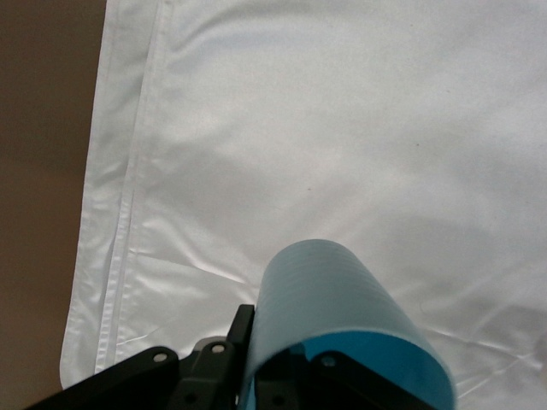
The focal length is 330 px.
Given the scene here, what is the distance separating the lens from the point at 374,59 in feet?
0.868

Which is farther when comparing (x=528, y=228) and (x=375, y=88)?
(x=528, y=228)

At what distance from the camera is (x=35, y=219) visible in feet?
1.144

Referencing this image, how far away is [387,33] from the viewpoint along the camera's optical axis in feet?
0.844

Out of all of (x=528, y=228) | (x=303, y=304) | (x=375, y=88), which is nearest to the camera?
(x=303, y=304)

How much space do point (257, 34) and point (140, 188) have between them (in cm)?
17.7

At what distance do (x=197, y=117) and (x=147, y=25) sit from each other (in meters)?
0.082

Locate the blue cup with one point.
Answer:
(332, 307)

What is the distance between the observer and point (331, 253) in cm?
17.8

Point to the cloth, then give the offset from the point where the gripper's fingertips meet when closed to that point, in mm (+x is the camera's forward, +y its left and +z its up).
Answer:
(342, 129), offset (123, -68, 131)

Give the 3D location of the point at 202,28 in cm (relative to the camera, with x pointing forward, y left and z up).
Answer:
(26.6, 5.9, 14.6)

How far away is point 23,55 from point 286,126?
0.239 meters

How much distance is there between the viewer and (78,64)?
0.940 feet

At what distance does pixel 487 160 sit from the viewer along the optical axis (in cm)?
28.6

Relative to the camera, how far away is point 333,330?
0.354ft

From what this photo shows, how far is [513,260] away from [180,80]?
352 mm

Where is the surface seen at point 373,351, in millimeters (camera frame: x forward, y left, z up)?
(174, -52, -76)

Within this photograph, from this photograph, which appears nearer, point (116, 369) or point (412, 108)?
point (116, 369)

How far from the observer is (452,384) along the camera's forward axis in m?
0.126
